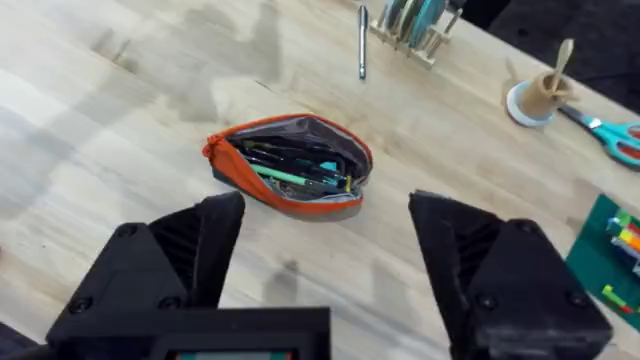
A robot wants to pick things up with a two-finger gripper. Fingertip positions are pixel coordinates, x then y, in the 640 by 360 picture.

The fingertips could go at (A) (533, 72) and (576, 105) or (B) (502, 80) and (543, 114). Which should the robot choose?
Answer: A

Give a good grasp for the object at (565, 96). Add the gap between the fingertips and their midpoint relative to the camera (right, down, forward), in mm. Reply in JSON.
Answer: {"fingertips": [[534, 73], [573, 108]], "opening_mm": 80, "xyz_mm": [361, -132, 574]}

